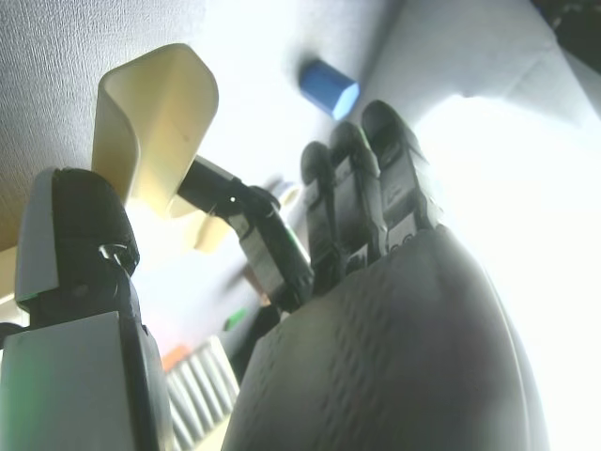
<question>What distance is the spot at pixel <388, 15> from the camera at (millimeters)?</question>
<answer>290 millimeters</answer>
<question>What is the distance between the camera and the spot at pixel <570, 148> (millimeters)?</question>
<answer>260 millimeters</answer>
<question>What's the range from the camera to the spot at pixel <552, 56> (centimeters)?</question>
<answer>24.2 centimeters</answer>
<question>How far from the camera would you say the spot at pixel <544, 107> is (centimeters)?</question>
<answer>25.6 centimeters</answer>
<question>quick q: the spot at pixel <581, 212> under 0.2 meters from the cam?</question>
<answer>Nope</answer>
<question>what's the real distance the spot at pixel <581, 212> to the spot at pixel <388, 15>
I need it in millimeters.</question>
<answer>263 millimeters</answer>
